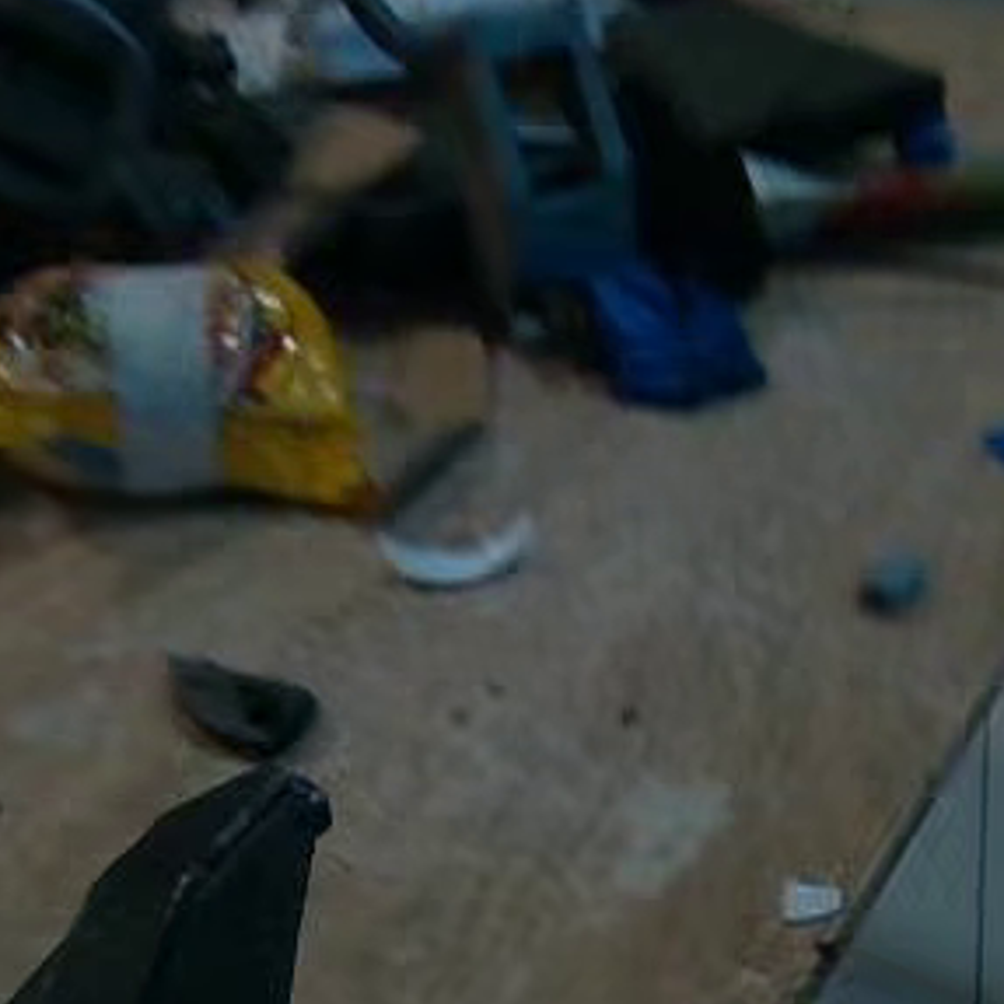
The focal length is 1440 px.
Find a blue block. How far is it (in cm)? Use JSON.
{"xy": [666, 341], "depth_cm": 42.6}
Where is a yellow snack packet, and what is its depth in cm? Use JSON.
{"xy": [159, 376], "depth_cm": 36.3}
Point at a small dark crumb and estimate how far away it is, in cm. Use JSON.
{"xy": [243, 708], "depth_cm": 31.3}
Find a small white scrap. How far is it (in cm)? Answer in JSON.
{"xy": [453, 543], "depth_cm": 37.6}
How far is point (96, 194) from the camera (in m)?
0.408
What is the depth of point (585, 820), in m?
0.288
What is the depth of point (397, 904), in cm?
27.5
